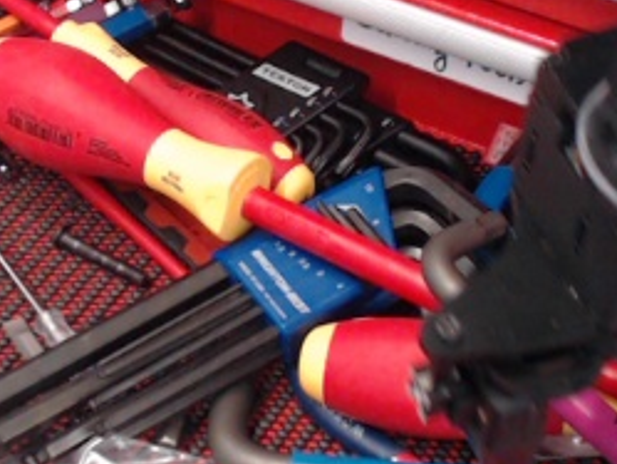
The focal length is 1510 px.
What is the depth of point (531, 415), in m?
0.331
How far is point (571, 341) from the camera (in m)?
0.322
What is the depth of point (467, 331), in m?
0.323
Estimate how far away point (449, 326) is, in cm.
32.3
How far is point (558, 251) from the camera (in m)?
0.332
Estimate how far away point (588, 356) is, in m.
0.342
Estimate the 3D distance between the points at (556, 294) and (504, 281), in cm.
1.2
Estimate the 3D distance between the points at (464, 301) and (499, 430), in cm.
3.0
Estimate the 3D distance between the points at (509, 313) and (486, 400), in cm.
2.0
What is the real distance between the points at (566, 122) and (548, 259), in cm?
3.8
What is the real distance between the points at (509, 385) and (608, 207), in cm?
5.7
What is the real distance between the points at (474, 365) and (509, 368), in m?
0.013
